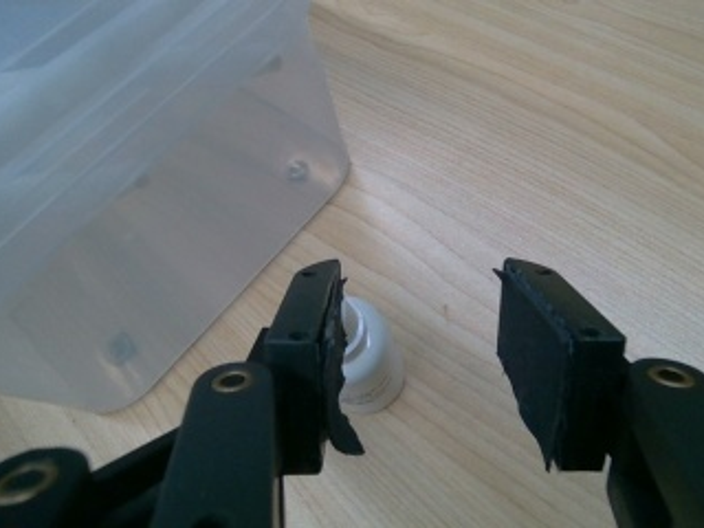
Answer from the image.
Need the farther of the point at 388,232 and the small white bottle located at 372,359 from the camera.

the point at 388,232

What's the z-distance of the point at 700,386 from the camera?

6.2 cm

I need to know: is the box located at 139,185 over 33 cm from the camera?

no

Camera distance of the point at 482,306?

19.8 cm

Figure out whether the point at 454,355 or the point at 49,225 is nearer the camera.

the point at 49,225

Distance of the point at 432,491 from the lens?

17.1 cm

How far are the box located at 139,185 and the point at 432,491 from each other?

14.3 cm

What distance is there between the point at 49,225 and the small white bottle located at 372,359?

9.9 cm

